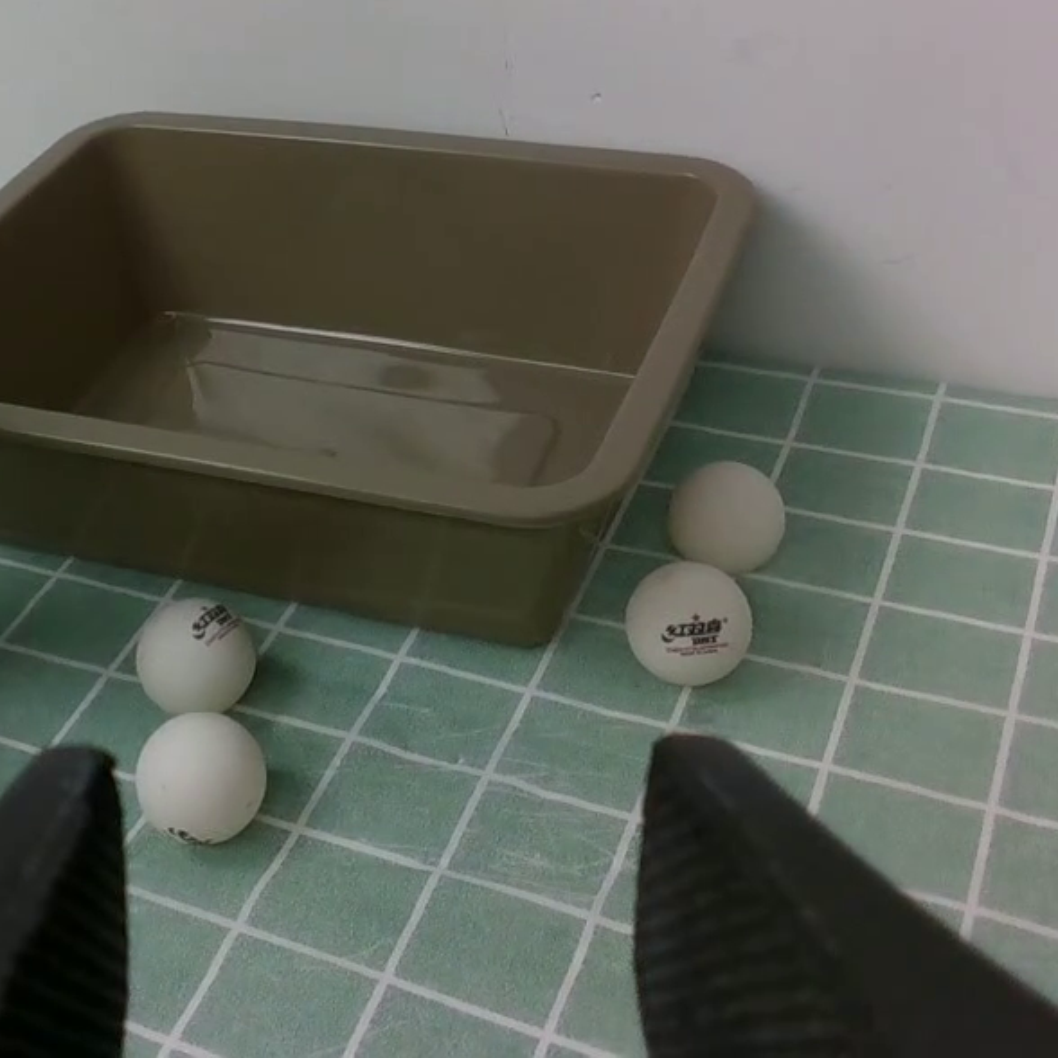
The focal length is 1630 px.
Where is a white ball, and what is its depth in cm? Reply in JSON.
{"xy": [204, 758], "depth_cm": 49.8}
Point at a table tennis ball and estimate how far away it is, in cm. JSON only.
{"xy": [724, 502], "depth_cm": 56.0}
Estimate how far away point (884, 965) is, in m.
0.08
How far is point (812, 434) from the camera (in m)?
0.63
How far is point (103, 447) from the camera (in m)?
0.54
